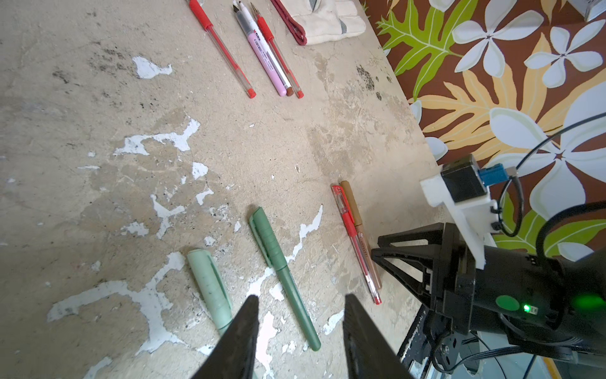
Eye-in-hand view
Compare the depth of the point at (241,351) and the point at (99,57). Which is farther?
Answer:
Depth comparison of the point at (241,351) and the point at (99,57): the farther is the point at (99,57).
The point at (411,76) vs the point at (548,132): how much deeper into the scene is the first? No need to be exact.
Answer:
Compared with the point at (548,132), the point at (411,76) is farther from the lens by 155 mm.
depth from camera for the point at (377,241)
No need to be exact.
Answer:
The z-distance from the camera to the point at (377,241) is 308 mm.
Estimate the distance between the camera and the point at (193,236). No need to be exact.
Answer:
Along the camera's viewing axis, the point at (193,236) is 173 mm out.
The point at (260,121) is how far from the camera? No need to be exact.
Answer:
The distance from the camera to the point at (260,121) is 248 mm.
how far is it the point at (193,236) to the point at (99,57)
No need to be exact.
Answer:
The vector from the point at (193,236) to the point at (99,57) has a length of 156 mm.
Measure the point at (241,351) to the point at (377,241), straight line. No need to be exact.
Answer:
The point at (241,351) and the point at (377,241) sit about 275 mm from each other.
